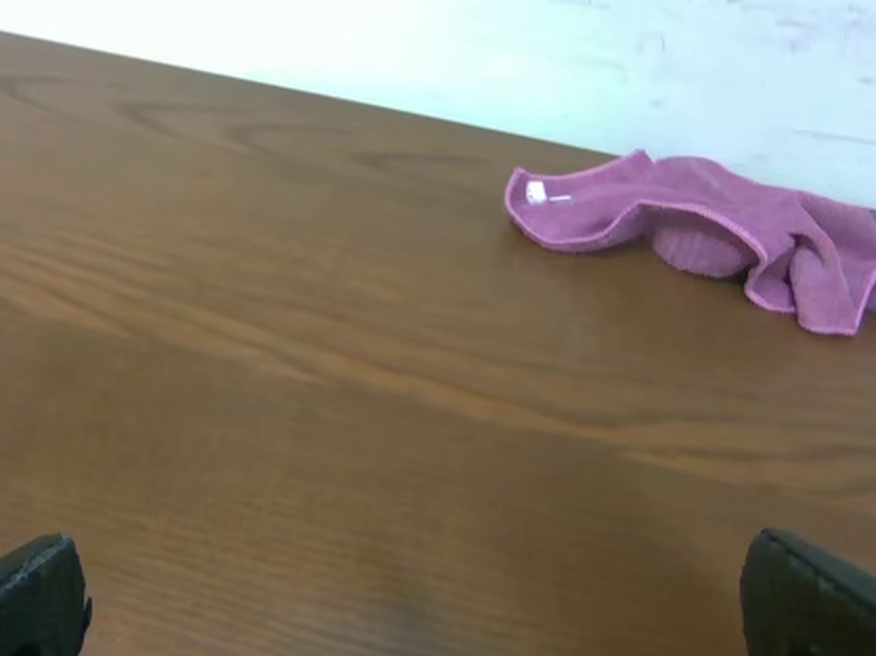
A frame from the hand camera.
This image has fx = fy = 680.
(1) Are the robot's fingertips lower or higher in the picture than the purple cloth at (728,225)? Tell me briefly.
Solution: The robot's fingertips are lower in the picture.
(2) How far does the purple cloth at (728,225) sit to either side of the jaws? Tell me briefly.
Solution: Best guess: 19.0cm to the right.
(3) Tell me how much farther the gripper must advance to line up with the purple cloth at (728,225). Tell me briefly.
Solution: 32.1cm from the fingertips.
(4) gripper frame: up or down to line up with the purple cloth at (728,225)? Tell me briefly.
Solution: You'd move down.
